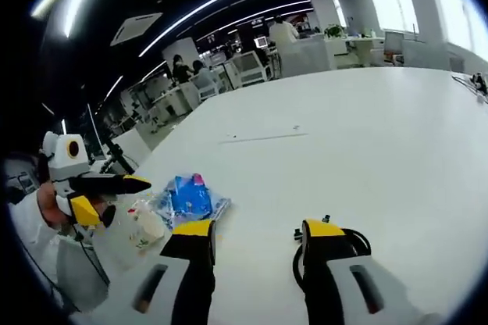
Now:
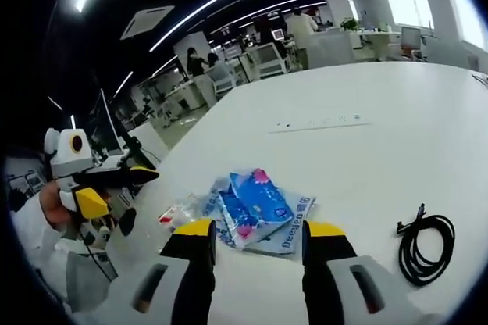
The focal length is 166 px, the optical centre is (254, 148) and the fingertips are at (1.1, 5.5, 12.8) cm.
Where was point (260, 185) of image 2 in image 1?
[197, 187]
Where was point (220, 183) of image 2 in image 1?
[171, 184]
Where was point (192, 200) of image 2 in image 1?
[152, 197]
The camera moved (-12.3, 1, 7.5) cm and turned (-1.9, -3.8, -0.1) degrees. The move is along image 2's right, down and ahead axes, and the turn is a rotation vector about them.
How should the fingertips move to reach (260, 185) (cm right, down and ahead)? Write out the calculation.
Match in image 1: (197, 187)
Lens distortion: too large to triangulate
Depth: about 29.8 cm
Right of the camera: about 1.0 cm
Down from the camera: about 6.9 cm
Offset = (right, down, depth) - fingertips = (1.0, 6.9, 29.8) - (1.1, 5.5, 12.8) = (-0.1, 1.4, 17.0) cm
Would the fingertips close on that exact spot? no
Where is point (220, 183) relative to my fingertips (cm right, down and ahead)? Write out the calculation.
Match in image 1: (171, 184)
Lens distortion: too large to triangulate
Depth: about 33.7 cm
Right of the camera: about -7.2 cm
Down from the camera: about 7.6 cm
Offset = (right, down, depth) - fingertips = (-7.2, 7.6, 33.7) - (1.1, 5.5, 12.8) = (-8.3, 2.1, 20.9) cm
Would the fingertips close on that exact spot? no
